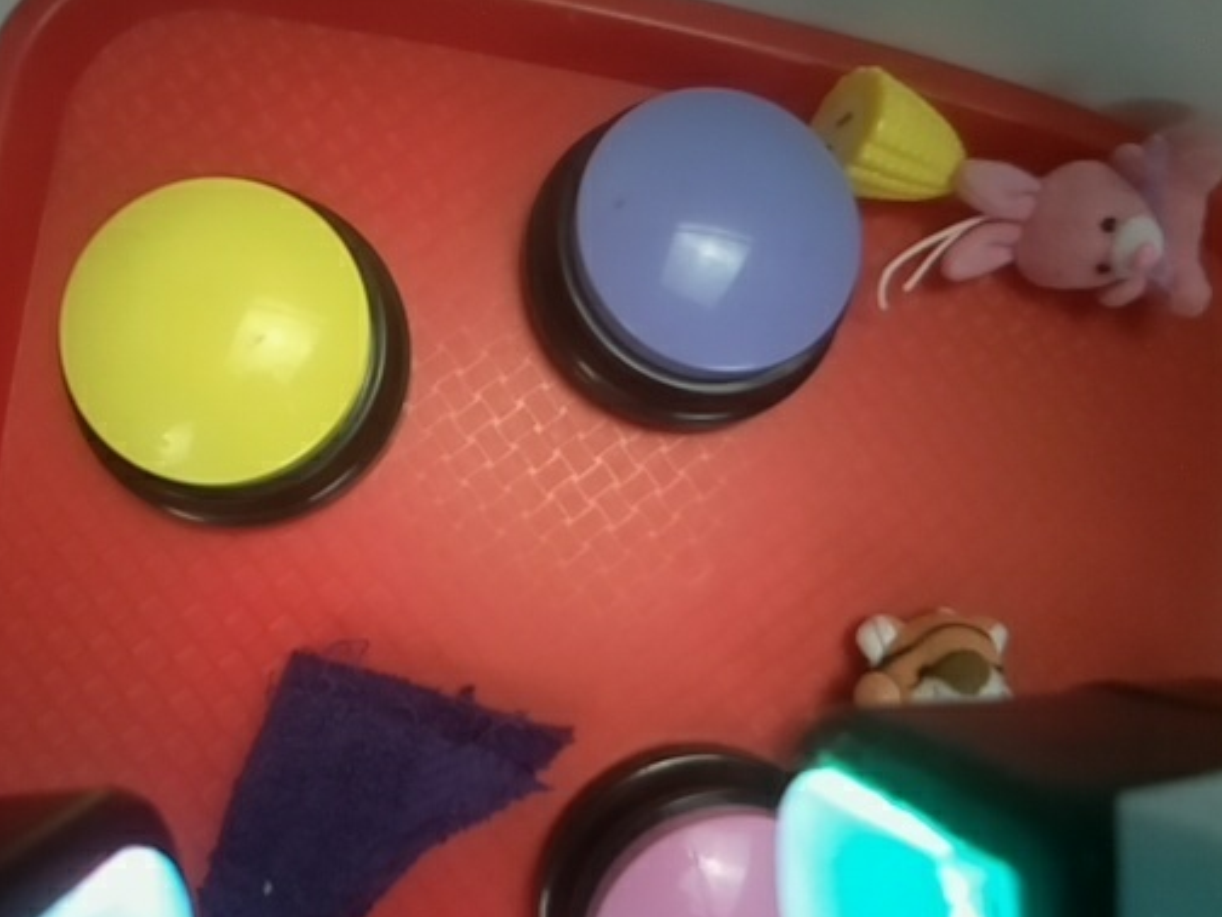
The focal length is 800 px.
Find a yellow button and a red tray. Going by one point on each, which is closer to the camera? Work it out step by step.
Yellow button: at (212, 319), depth ≈ 17.7 cm
Red tray: at (1063, 466), depth ≈ 23.0 cm
Comparison: 17.7 < 23.0
Closer: yellow button
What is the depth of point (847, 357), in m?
0.22
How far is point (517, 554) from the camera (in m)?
0.21
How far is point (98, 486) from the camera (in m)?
0.20
